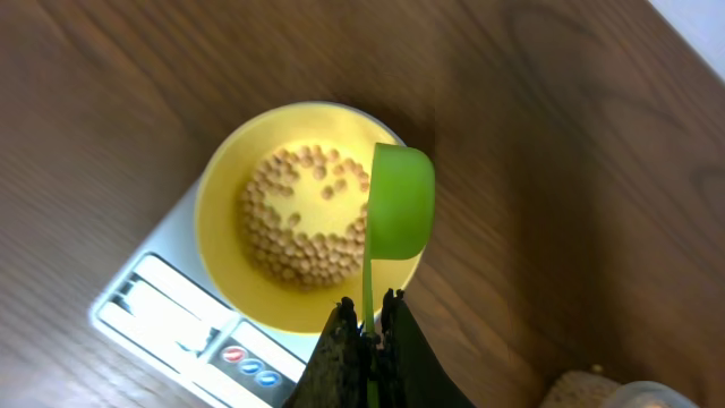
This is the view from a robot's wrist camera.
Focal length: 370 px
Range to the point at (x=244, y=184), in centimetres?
21.8 centimetres

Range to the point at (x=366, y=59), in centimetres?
28.1 centimetres

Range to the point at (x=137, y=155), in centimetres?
24.9 centimetres

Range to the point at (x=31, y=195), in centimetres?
23.6 centimetres

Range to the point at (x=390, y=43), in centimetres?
28.5 centimetres

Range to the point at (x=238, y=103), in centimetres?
26.2 centimetres

